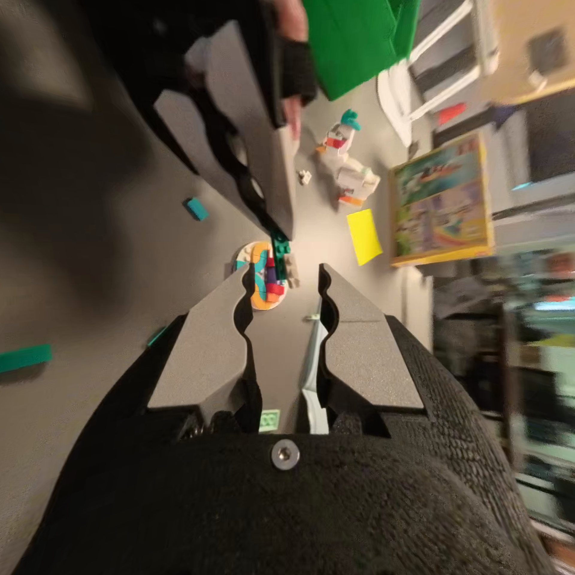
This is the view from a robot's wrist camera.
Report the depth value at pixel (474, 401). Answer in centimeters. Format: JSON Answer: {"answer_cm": 227.8}
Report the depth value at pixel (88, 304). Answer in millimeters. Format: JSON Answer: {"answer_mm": 137}
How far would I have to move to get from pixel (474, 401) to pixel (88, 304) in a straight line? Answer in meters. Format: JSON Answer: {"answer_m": 3.042}
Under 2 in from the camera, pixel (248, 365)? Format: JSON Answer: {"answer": false}
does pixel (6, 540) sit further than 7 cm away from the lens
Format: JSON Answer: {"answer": true}
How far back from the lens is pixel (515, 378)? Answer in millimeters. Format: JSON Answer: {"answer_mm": 1920}
